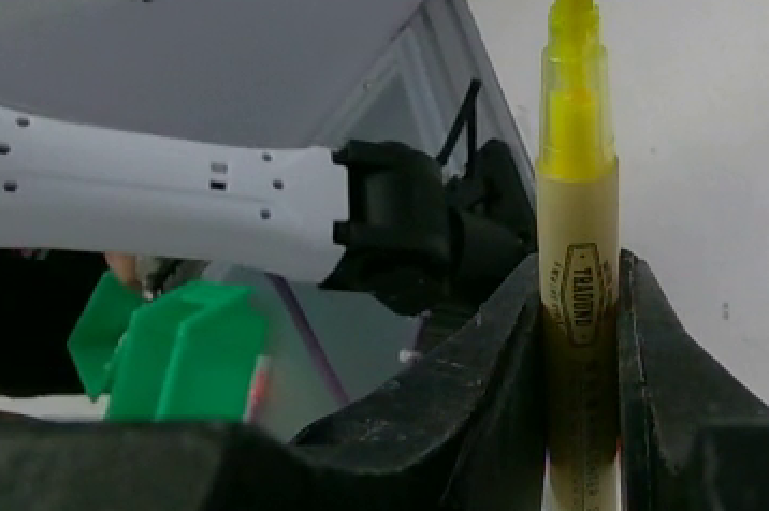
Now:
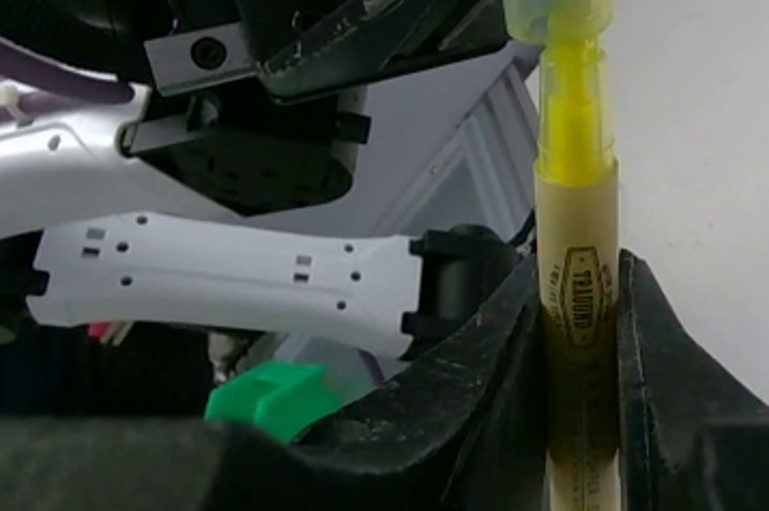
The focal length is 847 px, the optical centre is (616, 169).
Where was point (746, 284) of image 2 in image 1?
[687, 214]
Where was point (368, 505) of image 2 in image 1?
on the gripper
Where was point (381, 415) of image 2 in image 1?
on the gripper
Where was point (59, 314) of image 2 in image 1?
out of view
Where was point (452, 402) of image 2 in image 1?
on the gripper
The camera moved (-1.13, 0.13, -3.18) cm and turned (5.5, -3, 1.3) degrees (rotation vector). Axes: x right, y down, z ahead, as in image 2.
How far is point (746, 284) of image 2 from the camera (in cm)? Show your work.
Match in image 1: (687, 214)
Lens distortion: small
Without the rotation = (687, 214) rotated by (-5.5, 3, -1.3) degrees = (735, 295)
Disparity in x = 735 - 746 = -11 px
Pixels from centre = 735 - 616 = 119 px
Depth = (focal length * move right - pixels from centre * move ahead) / disparity = (847 * (-1.13) - 119 * (-3.18)) / (-11) = (-957.11 - (-378.42)) / (-11) = -578.69 / (-11) = 52.6 cm
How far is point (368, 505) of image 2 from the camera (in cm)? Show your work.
Match in image 1: it moves with the camera, so can't triangulate
Estimated depth: about 4.7 cm
